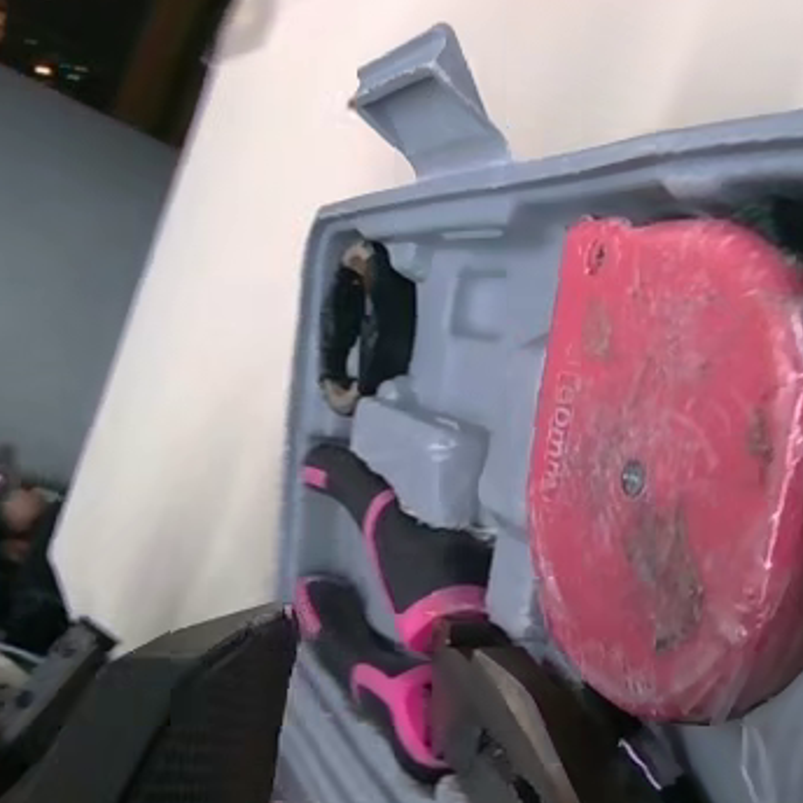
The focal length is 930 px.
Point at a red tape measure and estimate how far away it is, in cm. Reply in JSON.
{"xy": [692, 447], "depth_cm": 9.6}
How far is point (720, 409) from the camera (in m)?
0.09
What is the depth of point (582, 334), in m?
0.11
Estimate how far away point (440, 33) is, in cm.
14.4
